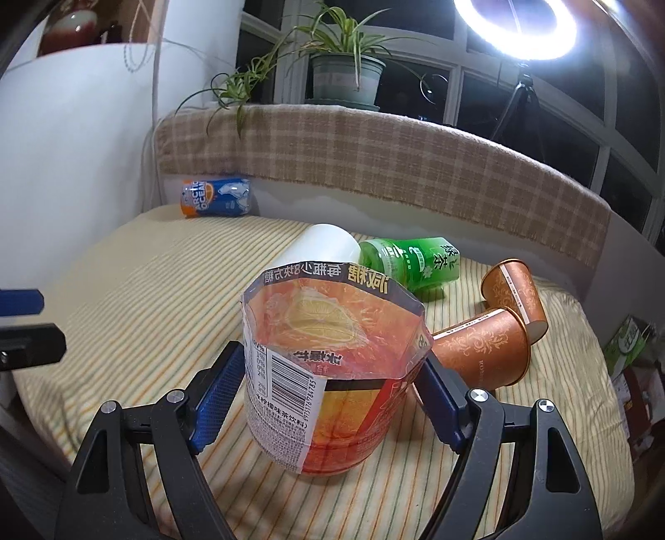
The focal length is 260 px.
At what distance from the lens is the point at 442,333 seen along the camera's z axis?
6.44 inches

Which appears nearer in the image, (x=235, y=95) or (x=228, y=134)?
(x=235, y=95)

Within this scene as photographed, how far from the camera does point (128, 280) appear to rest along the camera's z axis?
9.85 inches

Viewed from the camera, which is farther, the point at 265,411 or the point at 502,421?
the point at 265,411

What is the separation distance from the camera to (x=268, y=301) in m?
0.094

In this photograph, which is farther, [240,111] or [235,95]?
[240,111]

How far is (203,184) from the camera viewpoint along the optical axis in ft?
1.242

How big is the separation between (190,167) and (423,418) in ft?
1.801

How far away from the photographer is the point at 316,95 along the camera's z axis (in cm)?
40.5

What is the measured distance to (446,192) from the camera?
1.110 feet

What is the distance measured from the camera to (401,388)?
81 mm

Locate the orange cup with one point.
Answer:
(328,373)

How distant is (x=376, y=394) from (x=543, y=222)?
1.396 feet

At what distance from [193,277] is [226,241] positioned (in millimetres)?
92

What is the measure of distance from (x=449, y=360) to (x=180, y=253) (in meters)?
0.336

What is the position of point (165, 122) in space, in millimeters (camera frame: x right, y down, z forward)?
(-343, -325, 385)

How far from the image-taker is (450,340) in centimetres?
15.4

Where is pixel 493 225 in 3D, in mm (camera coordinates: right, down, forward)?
(263, -81, 340)
